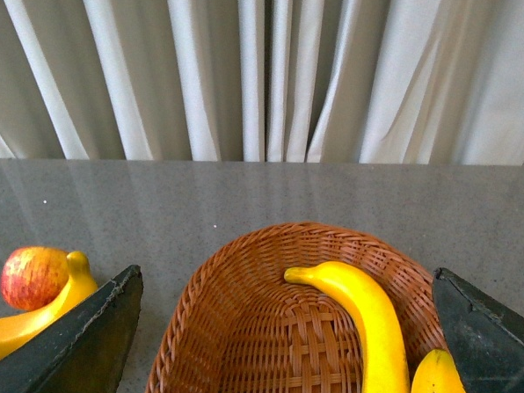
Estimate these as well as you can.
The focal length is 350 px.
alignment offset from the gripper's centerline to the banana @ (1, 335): left by 0.241 metres, then down by 0.195 metres
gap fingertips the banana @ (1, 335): 0.338 metres
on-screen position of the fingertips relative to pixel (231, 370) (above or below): above
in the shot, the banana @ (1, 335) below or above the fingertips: below
